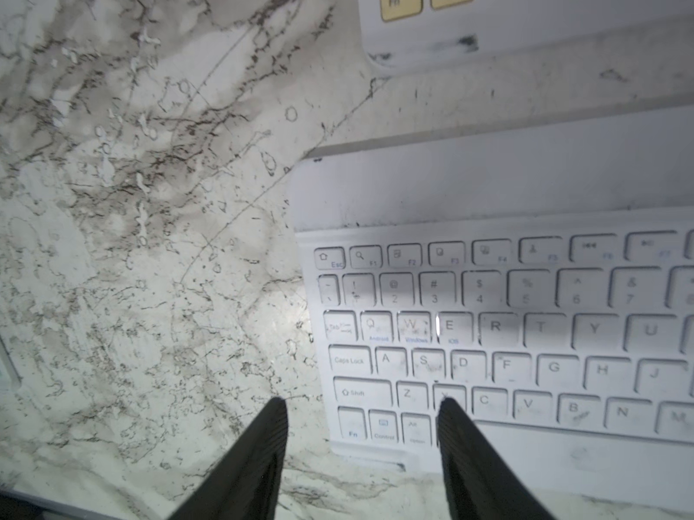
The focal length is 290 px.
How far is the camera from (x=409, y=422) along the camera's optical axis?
5.84 inches

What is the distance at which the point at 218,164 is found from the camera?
0.142m

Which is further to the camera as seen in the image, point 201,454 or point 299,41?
point 201,454

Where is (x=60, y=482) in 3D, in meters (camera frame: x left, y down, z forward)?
(0.260, 0.190, 0.287)

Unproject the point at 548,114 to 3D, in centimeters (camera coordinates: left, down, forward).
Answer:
(-7.0, -4.7, 9.5)

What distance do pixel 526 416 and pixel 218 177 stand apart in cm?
17.7

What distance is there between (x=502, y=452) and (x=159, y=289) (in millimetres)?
201

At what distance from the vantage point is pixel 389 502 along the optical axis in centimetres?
16.8

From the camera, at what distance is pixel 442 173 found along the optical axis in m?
0.111

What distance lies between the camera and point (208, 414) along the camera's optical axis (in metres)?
0.195

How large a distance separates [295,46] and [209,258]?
0.104 meters

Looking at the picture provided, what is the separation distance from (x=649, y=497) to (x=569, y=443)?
0.038 m

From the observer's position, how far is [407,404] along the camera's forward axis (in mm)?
146

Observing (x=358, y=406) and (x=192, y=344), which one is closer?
(x=358, y=406)

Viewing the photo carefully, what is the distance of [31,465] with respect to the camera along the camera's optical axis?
0.294 meters

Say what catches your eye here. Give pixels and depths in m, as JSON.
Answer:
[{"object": "white keypad", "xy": [544, 337], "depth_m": 0.116}]

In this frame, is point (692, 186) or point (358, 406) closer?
point (692, 186)

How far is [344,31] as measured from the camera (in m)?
0.109
